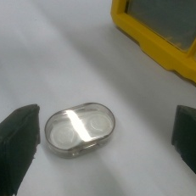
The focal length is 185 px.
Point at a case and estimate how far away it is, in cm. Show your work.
Pixel: (80, 129)
Opposite edges: (47, 141), (113, 117)
Apparent size = √((113 − 47)² + (141 − 117)²) = 70 px
Physical size ≈ 6.1 cm
Distance from the camera = focal length × physical size ÷ apparent size = 185 × 6.1 ÷ 70 = 16.1 cm
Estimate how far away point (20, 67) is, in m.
0.226
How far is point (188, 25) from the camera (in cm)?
20.4
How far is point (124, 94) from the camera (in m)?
0.209
